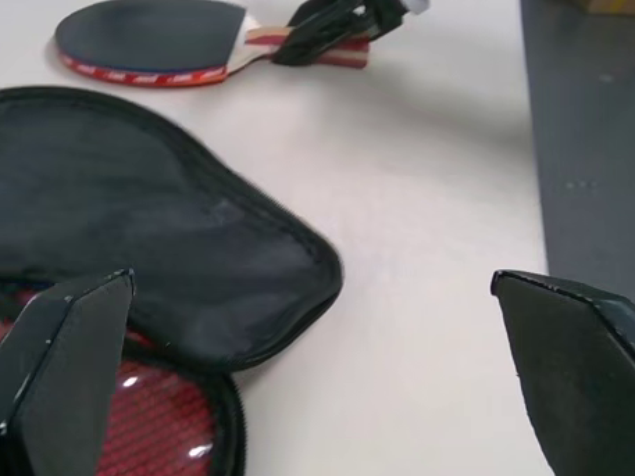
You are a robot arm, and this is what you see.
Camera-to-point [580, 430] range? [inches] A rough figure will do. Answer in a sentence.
The photo places point [580, 430] at a depth of 3 in.
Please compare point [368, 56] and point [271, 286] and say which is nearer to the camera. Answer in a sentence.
Of point [368, 56] and point [271, 286], the shallower in depth is point [271, 286].
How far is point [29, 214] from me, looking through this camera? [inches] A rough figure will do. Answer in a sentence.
The photo places point [29, 214] at a depth of 11 in.
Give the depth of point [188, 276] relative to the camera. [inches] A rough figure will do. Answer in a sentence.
Point [188, 276] has a depth from the camera of 10 in.
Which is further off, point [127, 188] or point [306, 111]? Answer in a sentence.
In this photo, of point [127, 188] and point [306, 111], the more distant one is point [306, 111].
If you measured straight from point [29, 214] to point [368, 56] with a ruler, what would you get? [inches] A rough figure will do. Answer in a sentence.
A straight line from point [29, 214] to point [368, 56] would be 12 in long.
